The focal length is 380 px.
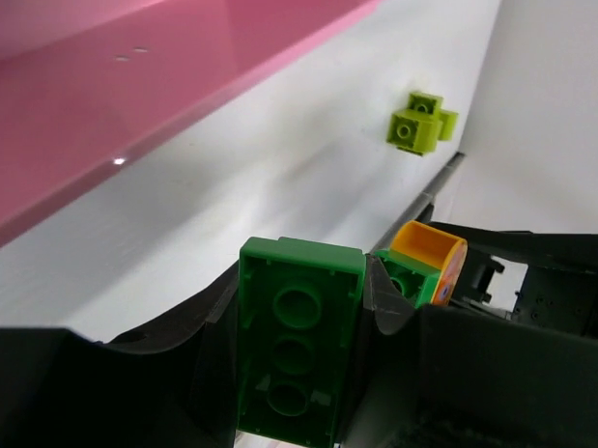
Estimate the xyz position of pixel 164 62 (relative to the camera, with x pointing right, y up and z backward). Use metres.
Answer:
(-0.037, 0.044, -0.103)

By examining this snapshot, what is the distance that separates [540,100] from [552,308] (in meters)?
0.592

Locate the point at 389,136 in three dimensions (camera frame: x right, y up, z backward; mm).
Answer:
(95, 91, -397)

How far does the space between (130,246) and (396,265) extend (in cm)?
13.0

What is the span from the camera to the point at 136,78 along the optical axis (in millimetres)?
97

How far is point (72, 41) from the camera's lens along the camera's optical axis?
0.400ft

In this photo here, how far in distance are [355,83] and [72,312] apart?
0.248m

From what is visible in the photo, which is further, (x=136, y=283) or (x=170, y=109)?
(x=136, y=283)

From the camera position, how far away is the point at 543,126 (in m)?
0.685

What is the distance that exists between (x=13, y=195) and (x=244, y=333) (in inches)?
2.58

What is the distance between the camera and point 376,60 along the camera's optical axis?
31.2 cm

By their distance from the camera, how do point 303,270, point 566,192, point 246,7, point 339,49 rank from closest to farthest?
point 303,270, point 246,7, point 339,49, point 566,192

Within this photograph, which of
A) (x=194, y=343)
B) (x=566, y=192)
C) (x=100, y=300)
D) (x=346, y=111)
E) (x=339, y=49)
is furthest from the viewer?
(x=566, y=192)

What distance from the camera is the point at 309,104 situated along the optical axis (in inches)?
10.11

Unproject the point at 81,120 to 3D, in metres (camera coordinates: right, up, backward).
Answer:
(-0.048, 0.023, -0.084)

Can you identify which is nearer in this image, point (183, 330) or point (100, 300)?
point (183, 330)

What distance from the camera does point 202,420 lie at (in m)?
0.075

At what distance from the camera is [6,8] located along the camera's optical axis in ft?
0.353

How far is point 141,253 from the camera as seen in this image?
0.608 feet

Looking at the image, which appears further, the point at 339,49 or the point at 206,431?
the point at 339,49

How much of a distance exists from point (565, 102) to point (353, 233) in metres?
0.505

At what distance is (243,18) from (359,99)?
205 millimetres

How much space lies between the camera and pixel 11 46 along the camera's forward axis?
11.2 centimetres
